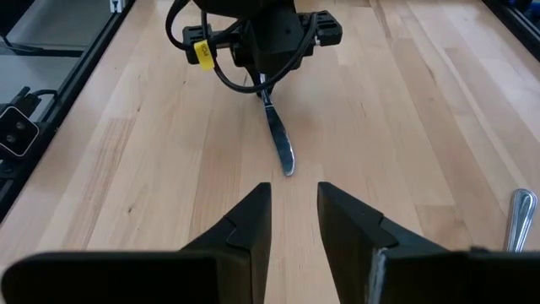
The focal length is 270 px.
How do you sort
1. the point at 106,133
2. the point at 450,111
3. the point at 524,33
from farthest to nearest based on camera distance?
the point at 524,33 → the point at 450,111 → the point at 106,133

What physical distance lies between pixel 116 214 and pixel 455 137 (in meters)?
0.409

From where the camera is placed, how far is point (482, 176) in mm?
317

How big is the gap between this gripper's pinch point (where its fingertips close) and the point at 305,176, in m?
0.203

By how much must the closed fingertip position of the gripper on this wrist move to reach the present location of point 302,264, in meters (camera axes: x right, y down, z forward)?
(0.021, 0.087, 0.145)

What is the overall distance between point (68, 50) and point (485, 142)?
2.161 meters

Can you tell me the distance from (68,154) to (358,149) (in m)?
0.343

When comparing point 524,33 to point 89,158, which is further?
point 524,33

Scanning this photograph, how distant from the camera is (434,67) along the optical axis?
0.437 metres

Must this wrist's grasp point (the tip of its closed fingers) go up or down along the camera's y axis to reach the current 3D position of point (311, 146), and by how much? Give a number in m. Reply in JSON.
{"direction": "up", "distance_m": 0.023}

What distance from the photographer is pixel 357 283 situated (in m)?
0.071

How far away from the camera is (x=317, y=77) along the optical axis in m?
0.413

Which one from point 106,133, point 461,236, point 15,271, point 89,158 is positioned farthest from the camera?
point 106,133

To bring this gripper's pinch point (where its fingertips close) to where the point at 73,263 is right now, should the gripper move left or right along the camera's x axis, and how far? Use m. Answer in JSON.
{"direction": "left", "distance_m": 0.035}

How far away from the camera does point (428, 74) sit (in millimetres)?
424

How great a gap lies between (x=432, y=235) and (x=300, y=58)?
0.219 m

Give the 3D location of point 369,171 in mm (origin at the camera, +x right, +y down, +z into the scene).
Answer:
(116, 24, 317)

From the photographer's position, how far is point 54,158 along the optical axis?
31.5 centimetres

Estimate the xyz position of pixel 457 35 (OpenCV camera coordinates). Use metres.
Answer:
(0.342, -0.208, 0.494)

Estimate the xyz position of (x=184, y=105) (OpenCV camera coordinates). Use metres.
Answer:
(-0.114, -0.061, 0.371)

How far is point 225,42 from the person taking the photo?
305 millimetres

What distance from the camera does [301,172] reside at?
0.314 metres

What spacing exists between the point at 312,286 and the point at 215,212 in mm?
116

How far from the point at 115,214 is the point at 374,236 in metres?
0.283

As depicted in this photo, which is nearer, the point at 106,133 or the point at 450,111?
the point at 106,133

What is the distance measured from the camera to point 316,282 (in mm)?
246

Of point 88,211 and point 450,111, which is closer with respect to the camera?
point 88,211
